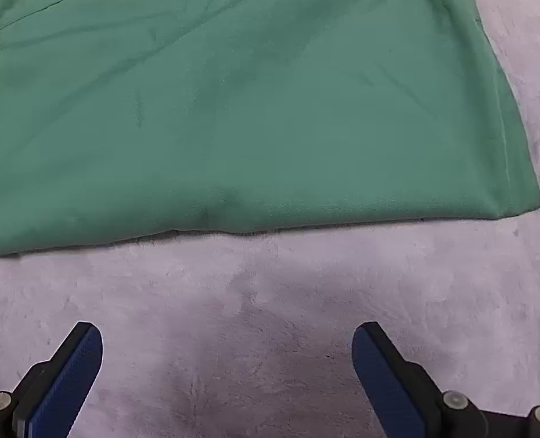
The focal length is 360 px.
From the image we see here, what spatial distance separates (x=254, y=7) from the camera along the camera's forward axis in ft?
0.806

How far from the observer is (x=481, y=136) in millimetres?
216

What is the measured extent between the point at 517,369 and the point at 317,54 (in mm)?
258

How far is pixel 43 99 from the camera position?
0.248 metres

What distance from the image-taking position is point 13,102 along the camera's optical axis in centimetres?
25.1

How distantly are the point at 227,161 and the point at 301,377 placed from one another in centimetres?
13.9

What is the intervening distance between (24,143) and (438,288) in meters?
0.322

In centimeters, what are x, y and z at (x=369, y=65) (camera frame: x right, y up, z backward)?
(7.3, 10.9, -23.4)

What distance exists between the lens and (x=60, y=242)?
0.218 meters

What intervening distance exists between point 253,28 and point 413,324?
0.754ft

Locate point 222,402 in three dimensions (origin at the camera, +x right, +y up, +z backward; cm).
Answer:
(-2.7, -11.0, -19.5)

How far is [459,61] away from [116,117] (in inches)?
10.16

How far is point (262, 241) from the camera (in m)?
0.216

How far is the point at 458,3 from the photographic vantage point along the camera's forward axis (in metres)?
0.224

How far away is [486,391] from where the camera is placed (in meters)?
0.183

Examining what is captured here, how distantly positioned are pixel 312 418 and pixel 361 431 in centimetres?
3.3

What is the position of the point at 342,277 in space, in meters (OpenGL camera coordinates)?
(0.043, -0.034, -0.206)

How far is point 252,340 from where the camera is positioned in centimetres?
20.3
